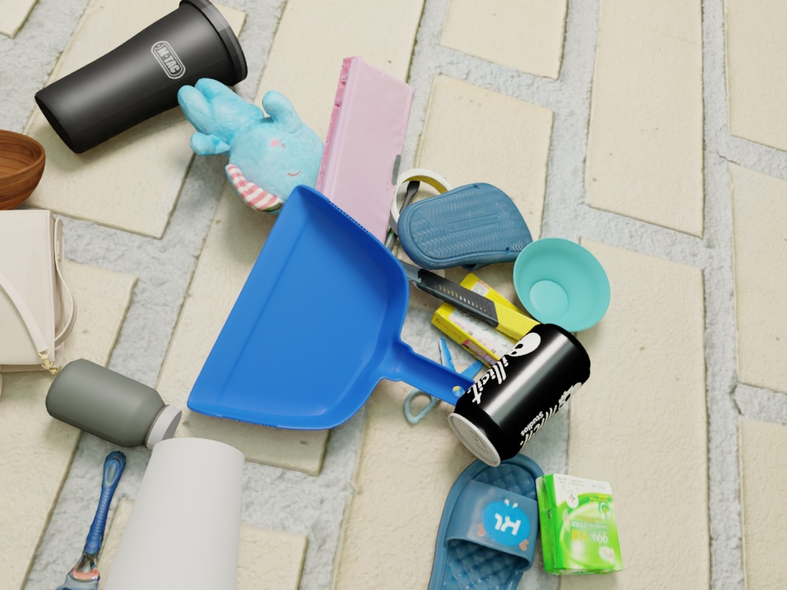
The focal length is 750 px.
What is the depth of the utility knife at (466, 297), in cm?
83.6
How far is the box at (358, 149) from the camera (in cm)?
84.0
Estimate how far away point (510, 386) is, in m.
0.74
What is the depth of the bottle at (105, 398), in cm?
69.9
